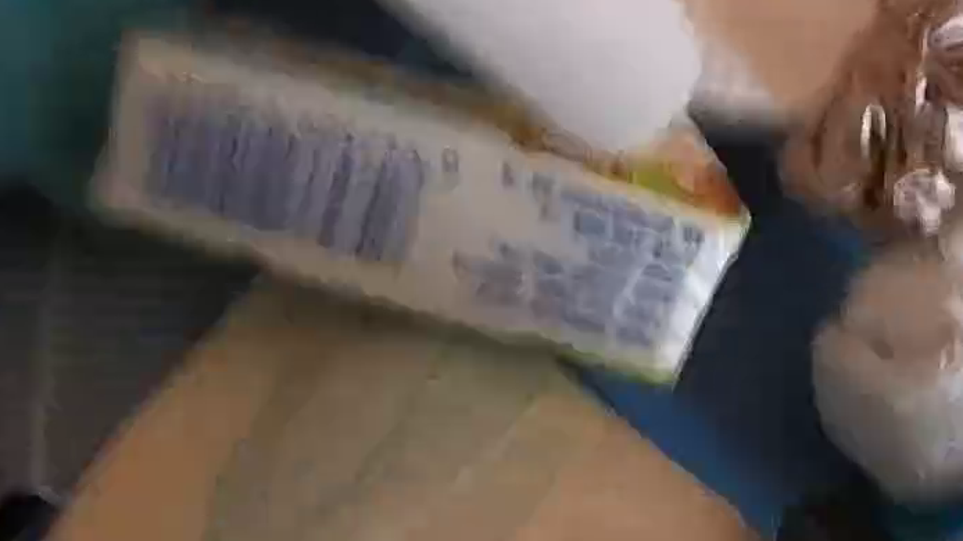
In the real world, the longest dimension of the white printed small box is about 71 millimetres.
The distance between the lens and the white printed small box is 93 millimetres.
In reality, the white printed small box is 25 millimetres wide.
